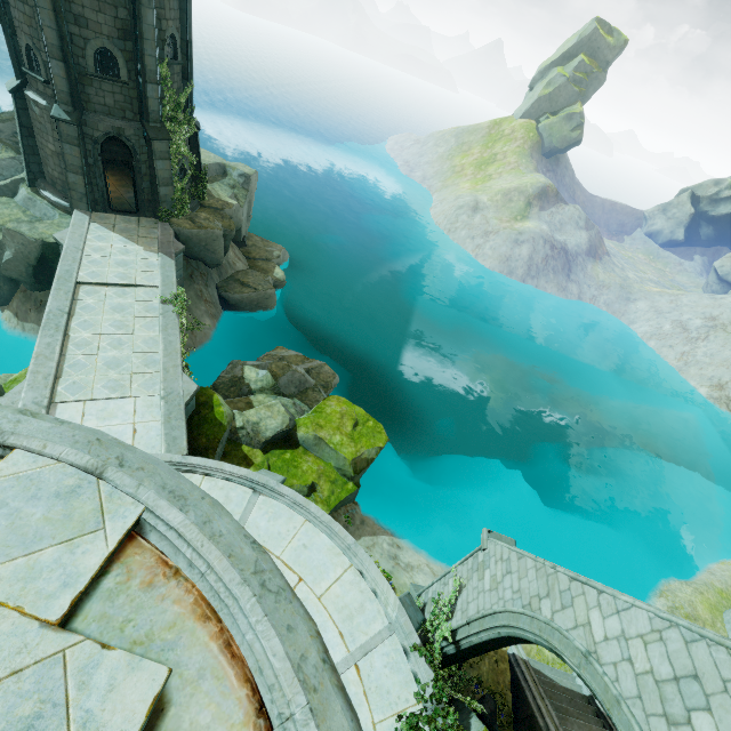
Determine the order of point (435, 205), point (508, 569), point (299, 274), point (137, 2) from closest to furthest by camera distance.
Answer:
point (508, 569) < point (137, 2) < point (299, 274) < point (435, 205)

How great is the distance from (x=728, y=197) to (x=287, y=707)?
81.9m

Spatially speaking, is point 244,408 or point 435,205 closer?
point 244,408

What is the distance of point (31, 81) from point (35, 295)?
9.17 m

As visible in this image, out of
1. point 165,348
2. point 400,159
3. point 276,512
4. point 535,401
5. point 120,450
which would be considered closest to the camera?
point 120,450

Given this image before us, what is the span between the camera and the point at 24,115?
1667cm

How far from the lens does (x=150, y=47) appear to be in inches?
596

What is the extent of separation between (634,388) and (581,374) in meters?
5.28

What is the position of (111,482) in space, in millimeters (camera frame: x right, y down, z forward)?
(-1619, 746, 2328)

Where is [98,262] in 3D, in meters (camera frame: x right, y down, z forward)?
(-11.38, -4.41, 15.60)

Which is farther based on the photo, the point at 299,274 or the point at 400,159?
the point at 400,159

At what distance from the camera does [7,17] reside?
14562mm

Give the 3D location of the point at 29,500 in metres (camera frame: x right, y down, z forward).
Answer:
(-1.97, 0.79, 2.14)

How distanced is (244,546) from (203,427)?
38.4 feet

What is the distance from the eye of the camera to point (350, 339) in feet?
119

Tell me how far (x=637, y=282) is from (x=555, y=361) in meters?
18.6

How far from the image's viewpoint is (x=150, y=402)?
38.7 feet

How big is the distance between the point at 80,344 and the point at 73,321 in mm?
1229

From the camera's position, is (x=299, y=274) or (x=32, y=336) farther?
(x=299, y=274)

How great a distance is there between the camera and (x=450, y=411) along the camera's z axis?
31.8 metres

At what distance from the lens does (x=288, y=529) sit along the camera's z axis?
33.6 feet

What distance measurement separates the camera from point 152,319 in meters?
14.3

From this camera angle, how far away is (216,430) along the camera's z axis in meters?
13.0
